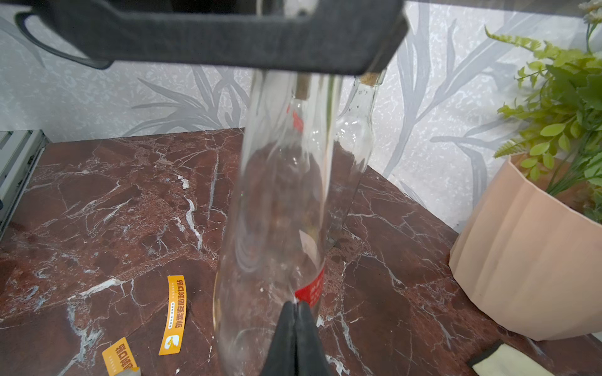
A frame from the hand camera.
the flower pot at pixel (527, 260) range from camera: 24.8 centimeters
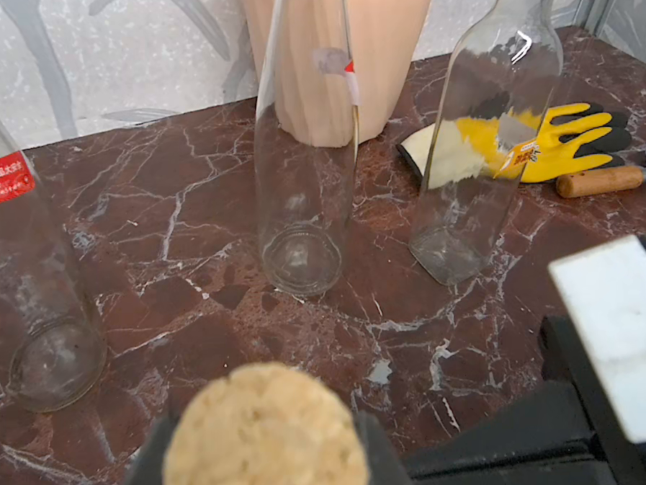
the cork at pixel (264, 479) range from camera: 7.0 centimeters
